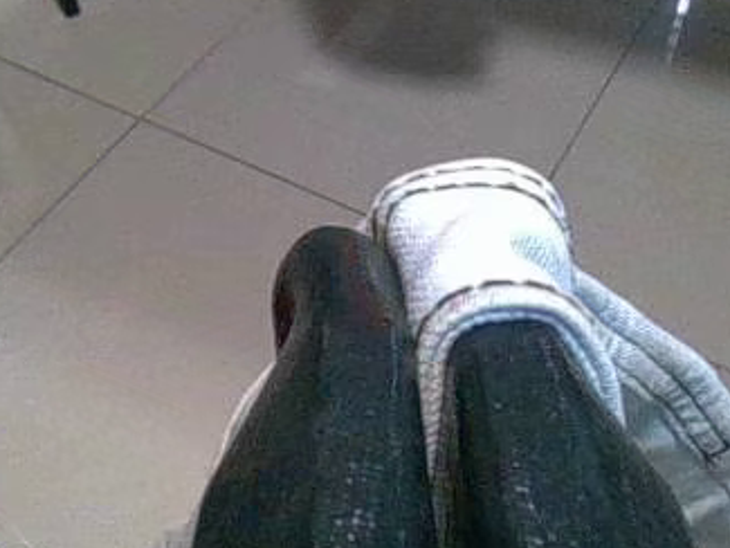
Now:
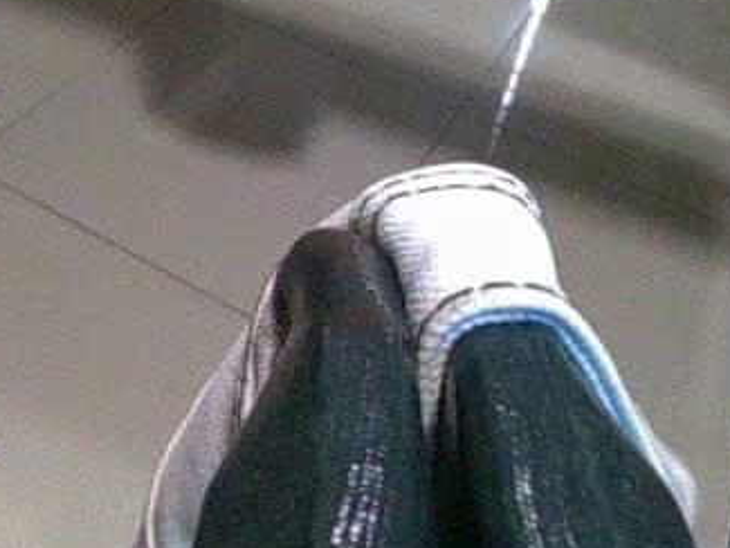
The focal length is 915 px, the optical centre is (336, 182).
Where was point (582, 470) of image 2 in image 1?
on the gripper
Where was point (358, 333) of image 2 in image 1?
on the gripper
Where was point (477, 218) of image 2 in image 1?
on the gripper
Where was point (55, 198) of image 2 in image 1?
[234, 146]
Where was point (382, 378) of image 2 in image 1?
on the gripper
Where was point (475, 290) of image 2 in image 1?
on the gripper
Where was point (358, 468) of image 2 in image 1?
on the gripper
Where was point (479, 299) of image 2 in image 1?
on the gripper
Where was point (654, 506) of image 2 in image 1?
on the gripper
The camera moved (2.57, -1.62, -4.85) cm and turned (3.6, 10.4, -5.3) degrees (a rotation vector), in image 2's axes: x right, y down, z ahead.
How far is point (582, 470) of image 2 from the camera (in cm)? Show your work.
Same point in image 1: it moves with the camera, so can't triangulate
Depth by eye ≈ 6.2 cm
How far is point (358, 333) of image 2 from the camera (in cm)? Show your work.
Same point in image 1: it moves with the camera, so can't triangulate
Depth by eye ≈ 7.1 cm
